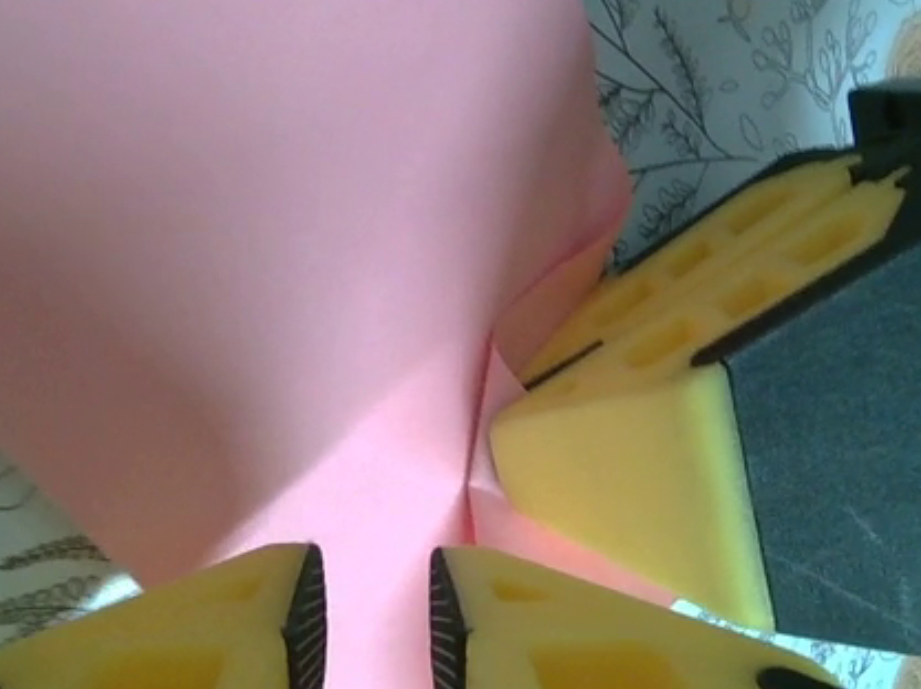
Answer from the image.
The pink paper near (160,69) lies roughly 0.061 meters from the fingertips.
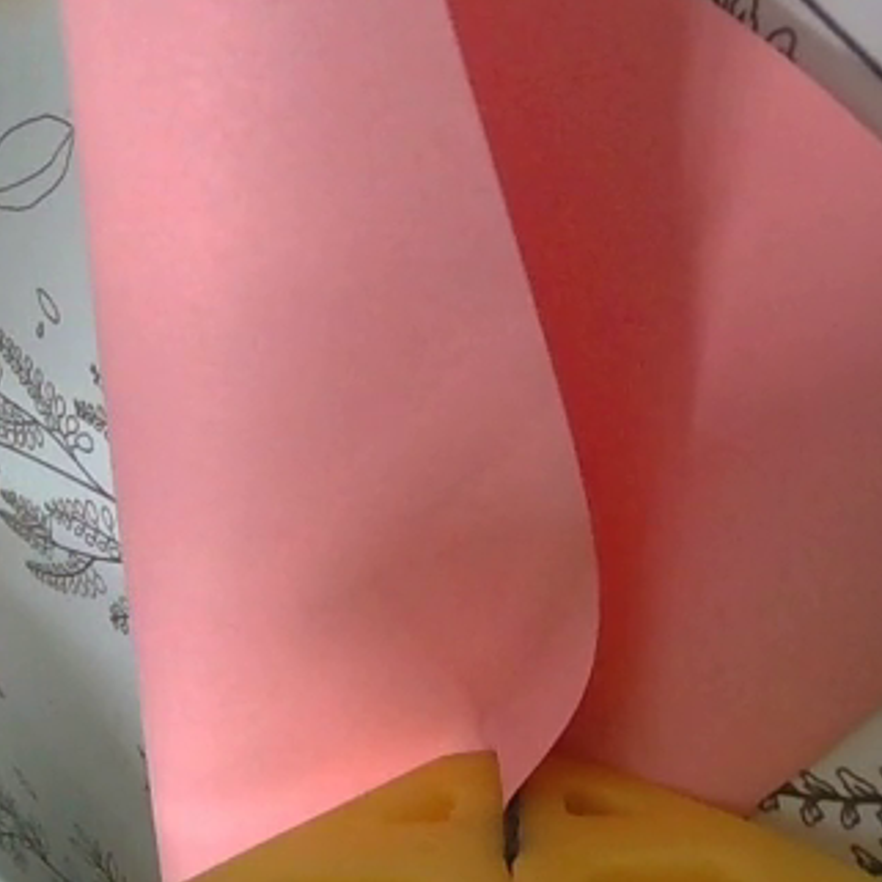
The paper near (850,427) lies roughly 0.048 meters from the fingertips.
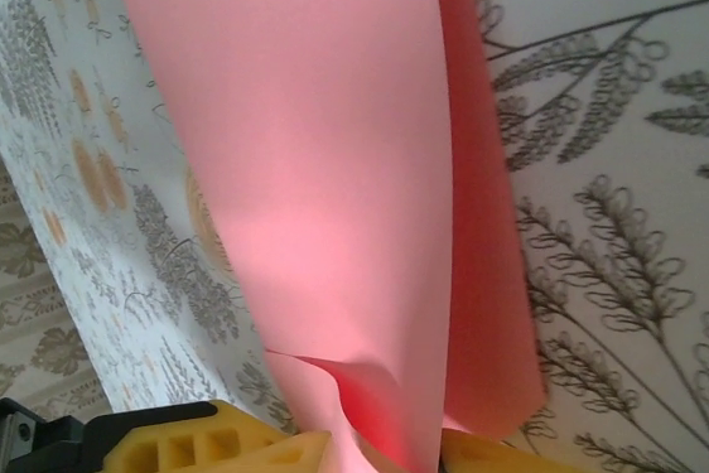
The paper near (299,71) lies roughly 0.071 meters from the fingertips.
